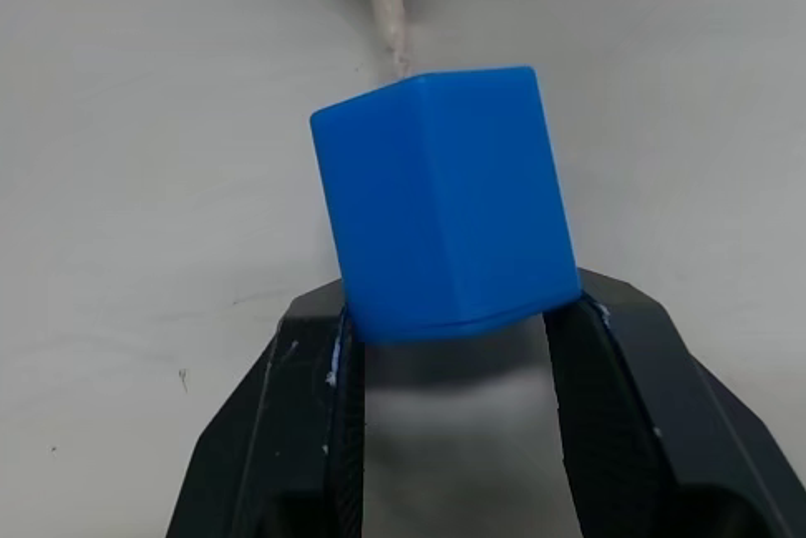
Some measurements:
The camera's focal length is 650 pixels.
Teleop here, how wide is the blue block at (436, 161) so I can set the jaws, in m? 0.029 metres
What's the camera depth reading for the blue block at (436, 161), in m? 0.076 metres
